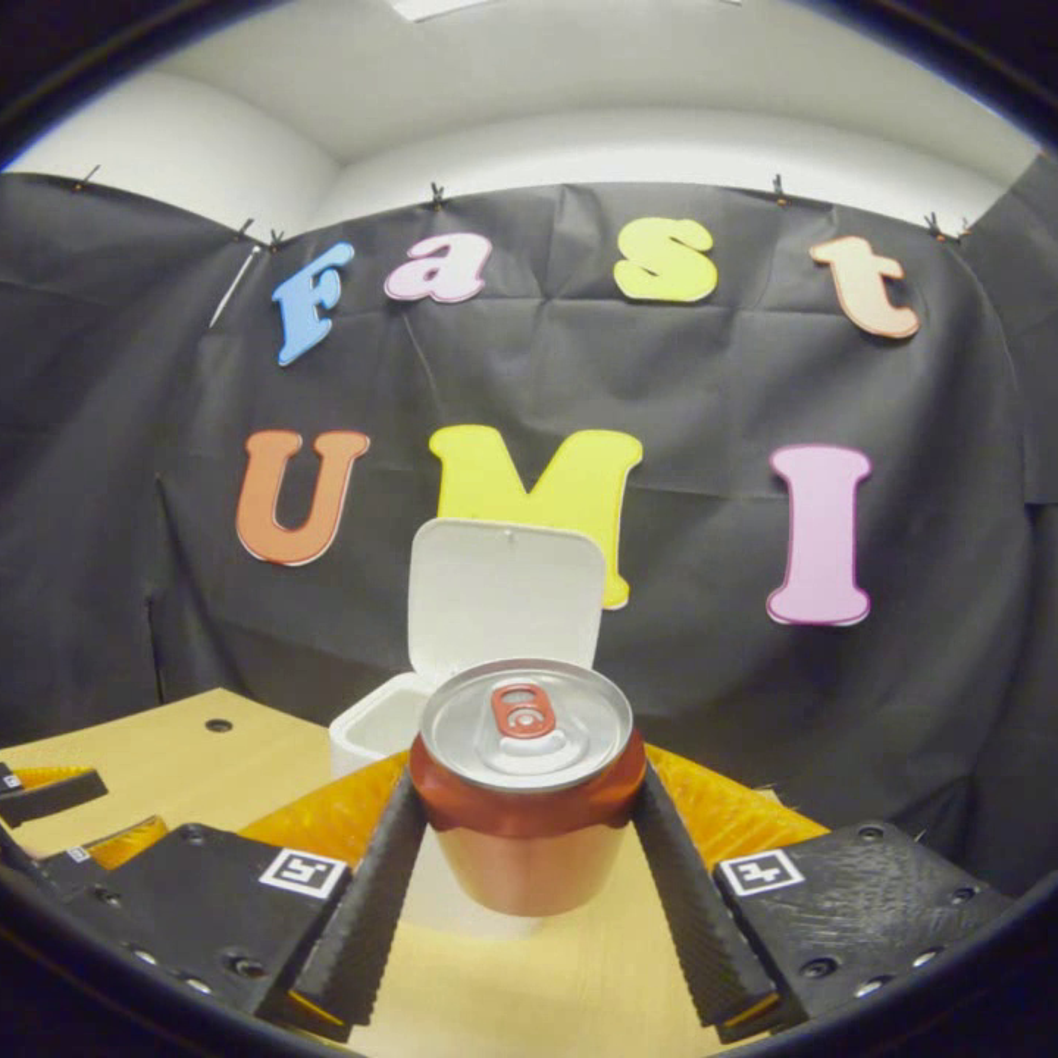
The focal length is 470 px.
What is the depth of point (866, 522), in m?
0.573
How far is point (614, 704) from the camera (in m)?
0.120
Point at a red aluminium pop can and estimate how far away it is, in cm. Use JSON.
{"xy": [526, 761], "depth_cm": 10.3}
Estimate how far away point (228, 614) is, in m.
0.846
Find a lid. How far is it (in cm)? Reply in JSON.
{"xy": [507, 578], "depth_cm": 45.7}
